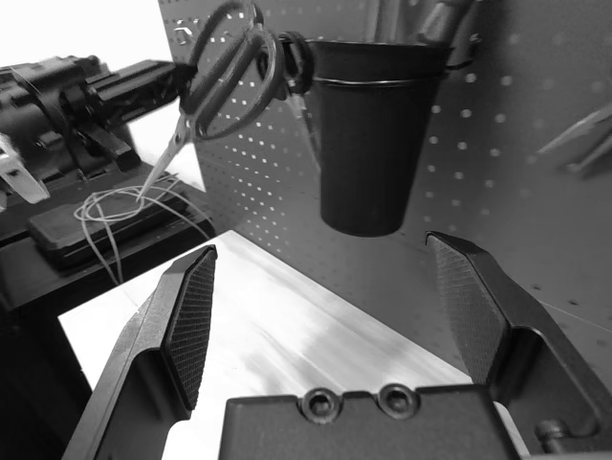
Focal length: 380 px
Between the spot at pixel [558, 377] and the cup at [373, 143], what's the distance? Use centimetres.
15.2 centimetres
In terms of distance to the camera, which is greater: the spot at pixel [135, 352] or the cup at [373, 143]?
the cup at [373, 143]
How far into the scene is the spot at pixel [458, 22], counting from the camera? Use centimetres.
21.8 centimetres
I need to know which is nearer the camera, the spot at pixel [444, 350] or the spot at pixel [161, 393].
the spot at pixel [161, 393]
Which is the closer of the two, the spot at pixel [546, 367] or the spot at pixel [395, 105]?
the spot at pixel [546, 367]
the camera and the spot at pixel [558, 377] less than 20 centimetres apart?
yes
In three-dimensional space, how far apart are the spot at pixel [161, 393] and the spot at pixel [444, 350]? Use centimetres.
33.6 centimetres
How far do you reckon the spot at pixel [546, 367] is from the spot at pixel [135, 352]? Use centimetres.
8.3 centimetres
